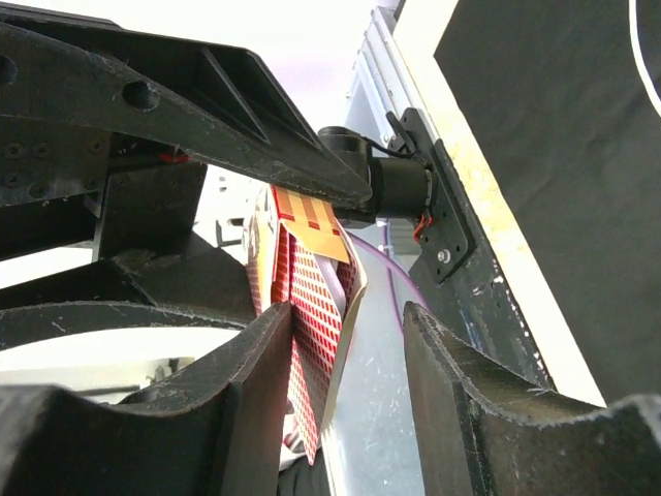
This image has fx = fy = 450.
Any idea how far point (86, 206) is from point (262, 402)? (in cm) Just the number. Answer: 13.5
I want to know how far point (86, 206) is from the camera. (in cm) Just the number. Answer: 18.2
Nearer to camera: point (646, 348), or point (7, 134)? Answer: point (7, 134)
